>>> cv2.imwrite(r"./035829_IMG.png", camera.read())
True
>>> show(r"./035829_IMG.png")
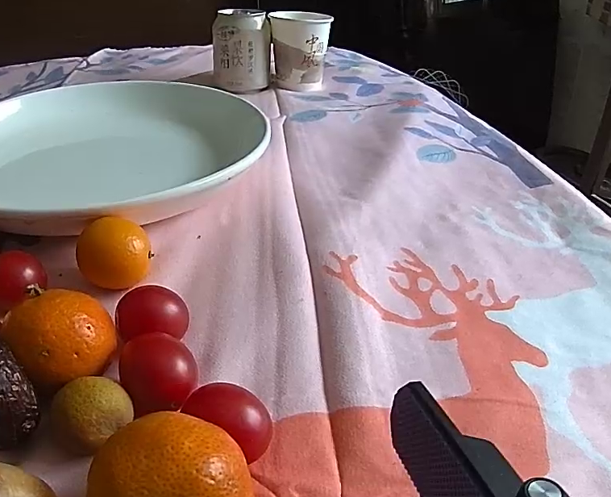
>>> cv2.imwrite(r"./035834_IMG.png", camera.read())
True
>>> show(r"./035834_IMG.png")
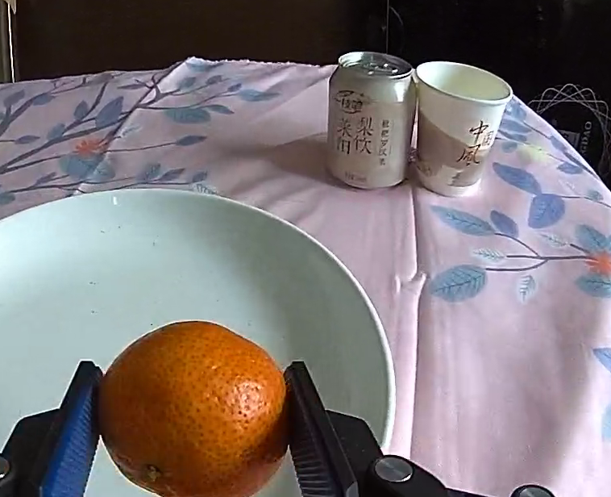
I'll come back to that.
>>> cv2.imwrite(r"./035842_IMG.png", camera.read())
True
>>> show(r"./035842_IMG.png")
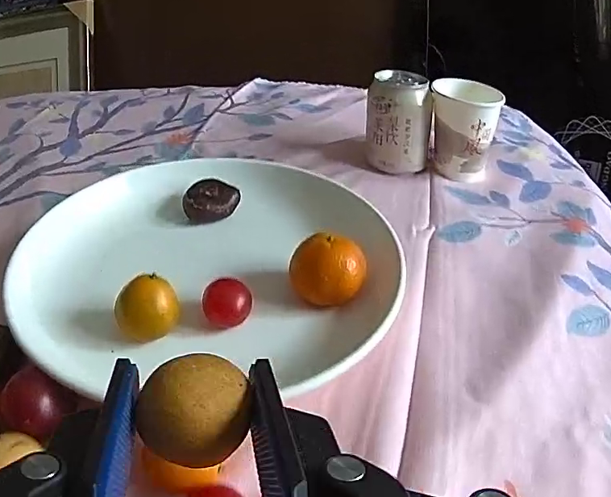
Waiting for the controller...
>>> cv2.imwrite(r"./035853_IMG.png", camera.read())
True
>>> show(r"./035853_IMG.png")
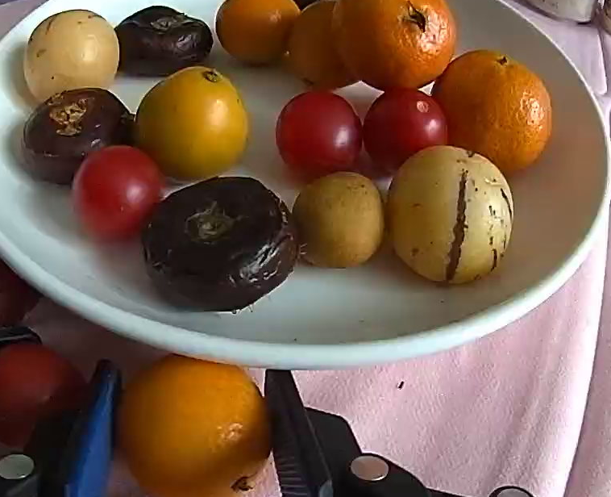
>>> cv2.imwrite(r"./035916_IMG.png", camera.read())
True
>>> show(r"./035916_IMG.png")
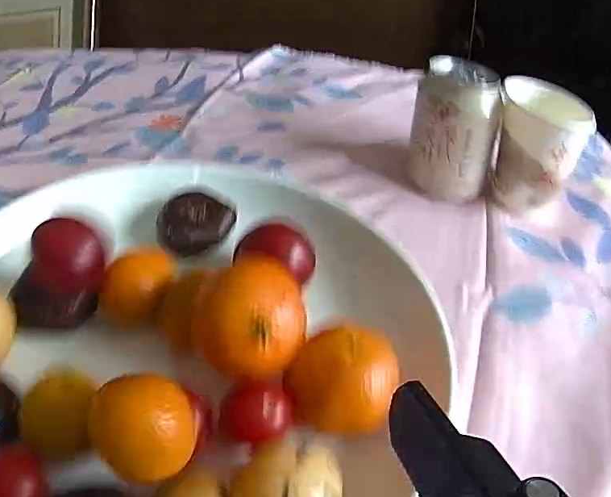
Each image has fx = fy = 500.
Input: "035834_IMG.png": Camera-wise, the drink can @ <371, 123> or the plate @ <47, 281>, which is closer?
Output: The plate.
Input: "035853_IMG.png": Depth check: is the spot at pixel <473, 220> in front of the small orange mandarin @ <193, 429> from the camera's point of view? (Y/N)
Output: N.
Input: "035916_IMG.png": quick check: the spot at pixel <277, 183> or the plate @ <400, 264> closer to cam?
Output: The plate @ <400, 264>.
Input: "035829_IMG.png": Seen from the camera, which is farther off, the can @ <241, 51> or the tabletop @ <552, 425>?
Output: The can.
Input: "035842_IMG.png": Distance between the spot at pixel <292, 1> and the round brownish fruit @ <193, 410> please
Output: 120.0 centimeters.
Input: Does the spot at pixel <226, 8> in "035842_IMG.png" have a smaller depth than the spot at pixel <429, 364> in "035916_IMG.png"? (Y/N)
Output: N.
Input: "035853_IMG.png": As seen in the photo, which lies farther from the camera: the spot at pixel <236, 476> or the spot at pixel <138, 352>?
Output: The spot at pixel <138, 352>.
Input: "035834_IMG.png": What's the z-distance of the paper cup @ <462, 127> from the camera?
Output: 32.7 centimeters.
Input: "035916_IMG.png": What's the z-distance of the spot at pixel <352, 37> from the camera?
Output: 103.7 centimeters.
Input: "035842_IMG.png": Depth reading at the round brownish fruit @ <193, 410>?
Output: 9.9 centimeters.
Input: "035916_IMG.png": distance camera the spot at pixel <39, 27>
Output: 102.1 centimeters.
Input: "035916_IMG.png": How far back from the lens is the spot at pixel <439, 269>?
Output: 29.9 centimeters.
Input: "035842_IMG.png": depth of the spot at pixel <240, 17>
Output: 114.2 centimeters.
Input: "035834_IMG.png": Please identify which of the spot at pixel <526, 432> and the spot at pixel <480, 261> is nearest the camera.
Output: The spot at pixel <526, 432>.
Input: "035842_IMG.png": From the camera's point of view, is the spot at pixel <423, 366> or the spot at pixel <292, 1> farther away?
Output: The spot at pixel <292, 1>.
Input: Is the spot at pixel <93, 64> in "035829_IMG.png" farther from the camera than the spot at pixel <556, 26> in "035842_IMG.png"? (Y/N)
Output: N.
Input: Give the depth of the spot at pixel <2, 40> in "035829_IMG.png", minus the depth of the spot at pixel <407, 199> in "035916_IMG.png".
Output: 69.5 centimeters.
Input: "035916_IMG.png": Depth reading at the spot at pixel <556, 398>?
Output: 22.5 centimeters.
